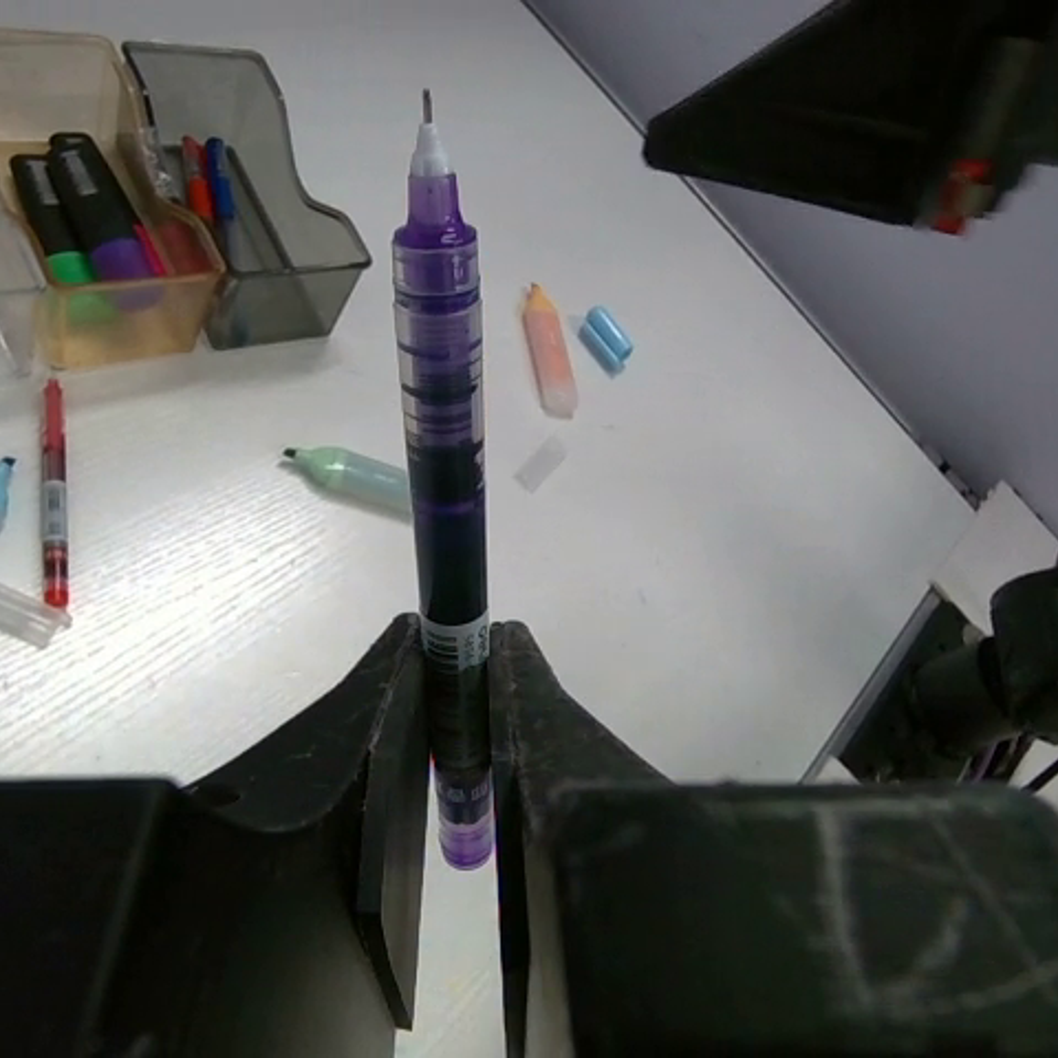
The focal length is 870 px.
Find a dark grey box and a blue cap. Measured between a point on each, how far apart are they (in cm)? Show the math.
Dark grey box: pixel (281, 223), depth ≈ 50.5 cm
Blue cap: pixel (607, 338), depth ≈ 59.2 cm
Gap in the image plane ≈ 20.8 cm
Depth gap = 59.2 - 50.5 = 8.7 cm
Distance = √(gap in the image plane² + depth gap²) = √(20.8² + 8.7²) = 22.5 cm
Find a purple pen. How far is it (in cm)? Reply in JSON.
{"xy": [441, 419], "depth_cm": 10.0}
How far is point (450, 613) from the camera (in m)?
0.12
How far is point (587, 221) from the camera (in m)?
0.67
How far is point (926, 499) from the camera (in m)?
0.70
